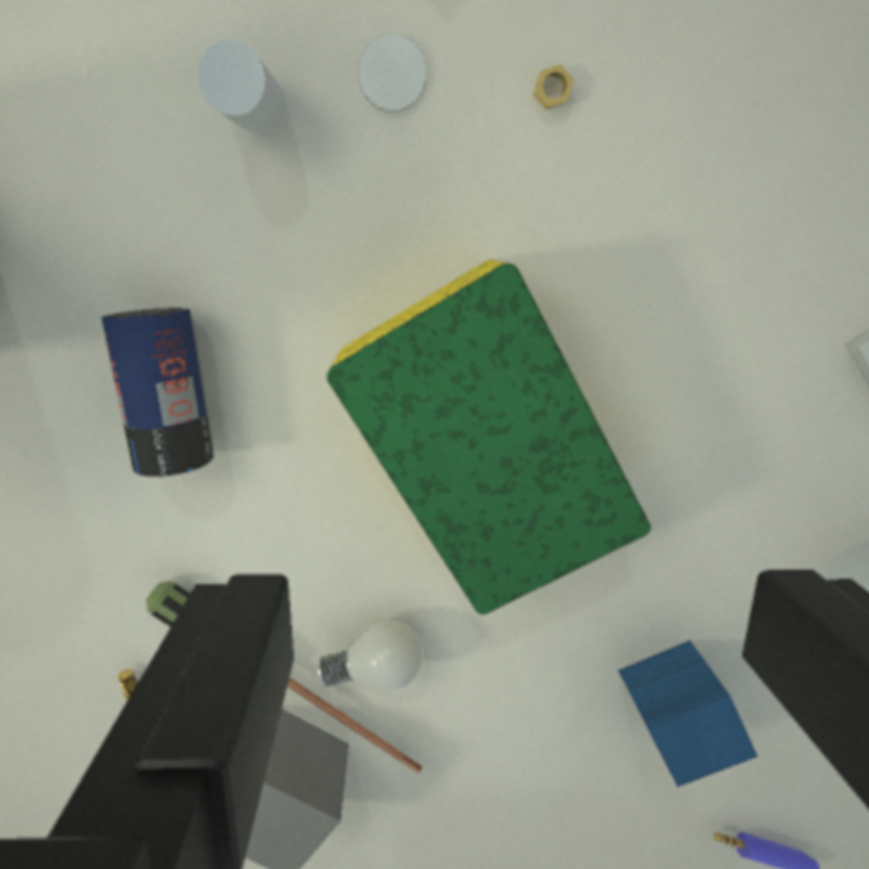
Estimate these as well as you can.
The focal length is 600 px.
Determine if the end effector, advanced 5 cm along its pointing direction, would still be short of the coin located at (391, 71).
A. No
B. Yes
B
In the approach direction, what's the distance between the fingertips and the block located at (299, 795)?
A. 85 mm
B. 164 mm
A
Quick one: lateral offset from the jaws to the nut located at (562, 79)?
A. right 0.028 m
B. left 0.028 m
A
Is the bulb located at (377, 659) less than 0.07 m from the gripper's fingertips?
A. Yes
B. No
B
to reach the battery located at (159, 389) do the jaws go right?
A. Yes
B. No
B
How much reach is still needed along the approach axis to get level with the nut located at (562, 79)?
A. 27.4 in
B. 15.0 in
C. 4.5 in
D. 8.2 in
C
